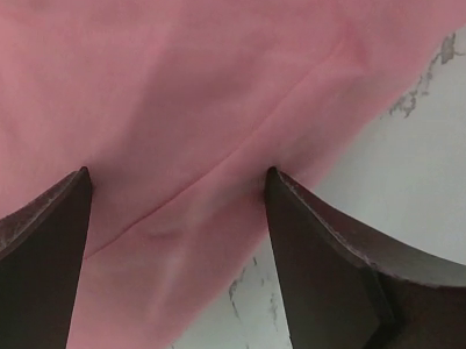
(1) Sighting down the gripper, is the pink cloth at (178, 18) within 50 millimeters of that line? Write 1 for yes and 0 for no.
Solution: 1
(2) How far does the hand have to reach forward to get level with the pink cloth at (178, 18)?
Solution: 3.6 centimeters
